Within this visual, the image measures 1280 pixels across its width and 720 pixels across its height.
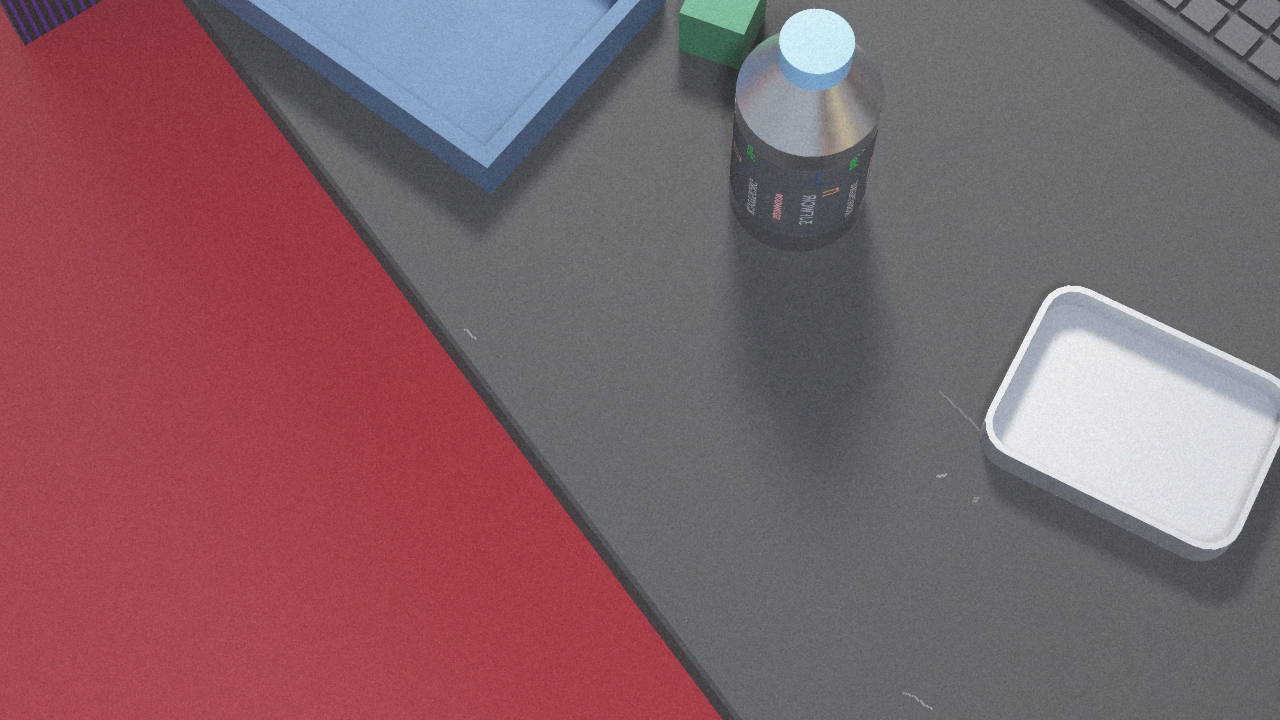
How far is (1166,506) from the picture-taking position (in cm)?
86.9

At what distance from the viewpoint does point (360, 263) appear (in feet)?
6.26

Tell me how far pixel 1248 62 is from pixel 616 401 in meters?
0.33

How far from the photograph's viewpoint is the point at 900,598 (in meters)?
0.86

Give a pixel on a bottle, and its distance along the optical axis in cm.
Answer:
[804,133], 83.2 cm

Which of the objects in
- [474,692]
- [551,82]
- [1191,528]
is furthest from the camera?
[474,692]

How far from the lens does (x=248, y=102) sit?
1974 millimetres

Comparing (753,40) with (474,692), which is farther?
(474,692)

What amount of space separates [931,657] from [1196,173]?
0.26 m

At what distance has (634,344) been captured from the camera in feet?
2.96

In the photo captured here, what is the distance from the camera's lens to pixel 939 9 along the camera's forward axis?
968mm

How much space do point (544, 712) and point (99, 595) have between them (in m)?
0.40

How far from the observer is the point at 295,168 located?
6.383ft

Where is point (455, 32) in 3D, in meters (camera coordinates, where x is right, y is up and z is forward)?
(-0.086, 0.153, 0.961)

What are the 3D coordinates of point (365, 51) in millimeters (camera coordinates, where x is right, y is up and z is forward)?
(-128, 144, 957)

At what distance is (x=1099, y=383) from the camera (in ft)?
2.92

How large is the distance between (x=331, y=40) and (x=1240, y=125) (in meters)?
0.42

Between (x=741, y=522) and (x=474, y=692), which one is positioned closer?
(x=741, y=522)
